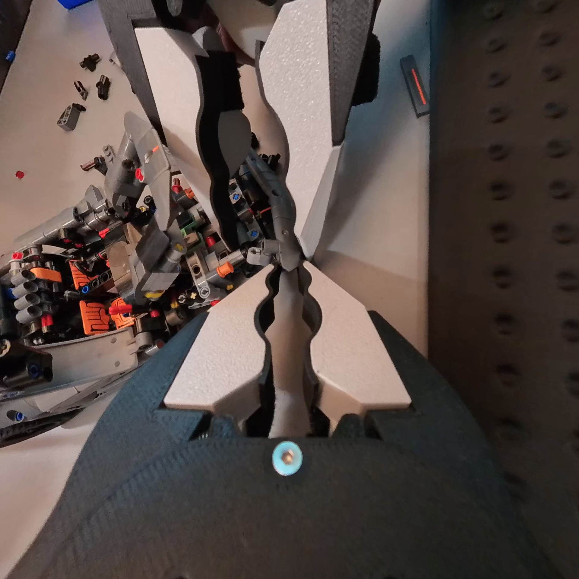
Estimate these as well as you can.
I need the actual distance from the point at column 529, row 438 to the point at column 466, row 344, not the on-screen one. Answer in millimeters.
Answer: 41 mm
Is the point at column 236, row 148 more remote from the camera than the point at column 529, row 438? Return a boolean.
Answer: true
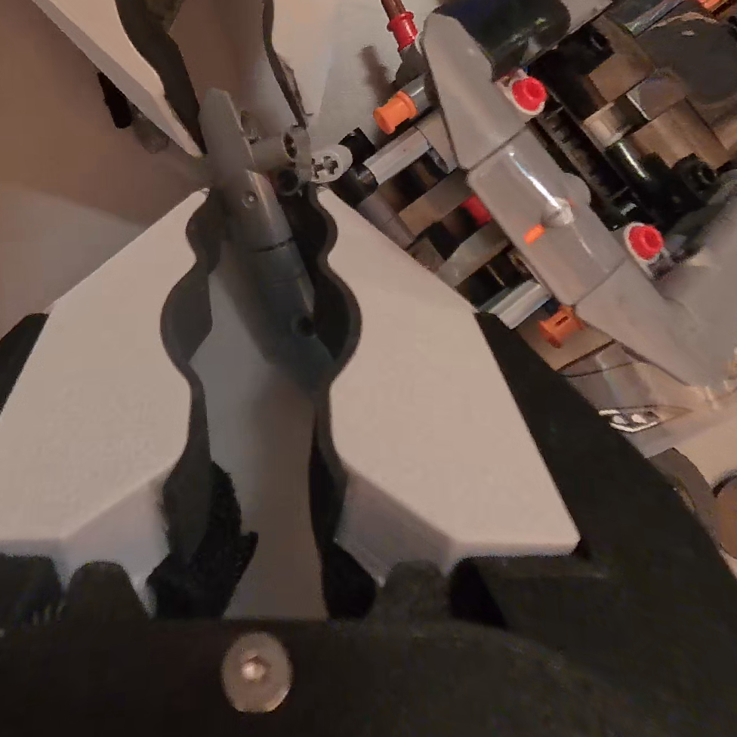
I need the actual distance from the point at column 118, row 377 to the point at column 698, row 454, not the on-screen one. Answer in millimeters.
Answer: 166 mm
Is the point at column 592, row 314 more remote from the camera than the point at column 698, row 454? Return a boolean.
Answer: false
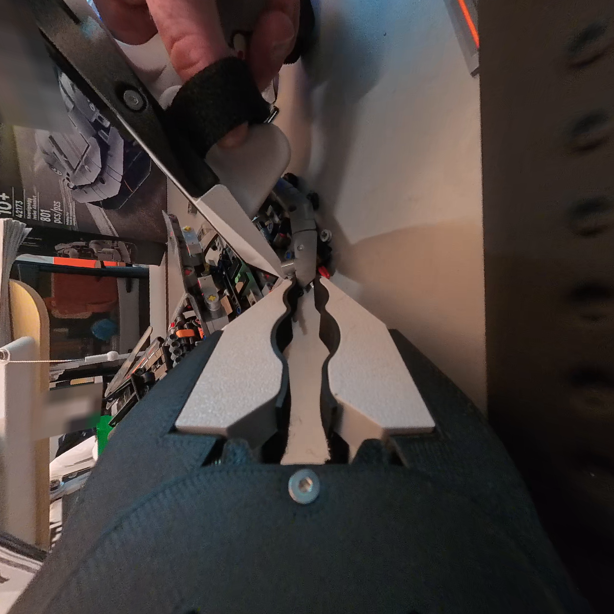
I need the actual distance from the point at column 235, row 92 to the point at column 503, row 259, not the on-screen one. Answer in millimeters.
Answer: 122 mm
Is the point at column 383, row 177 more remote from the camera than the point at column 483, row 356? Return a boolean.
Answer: true
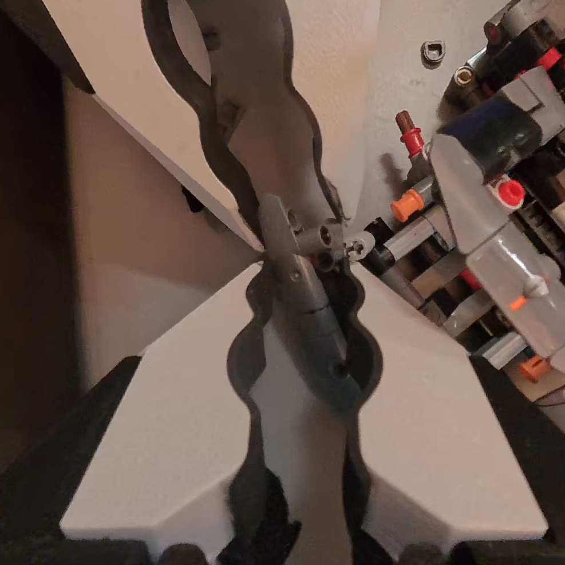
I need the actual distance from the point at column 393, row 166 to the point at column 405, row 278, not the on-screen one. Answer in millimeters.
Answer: 48 mm
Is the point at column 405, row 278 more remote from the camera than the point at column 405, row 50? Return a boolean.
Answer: false
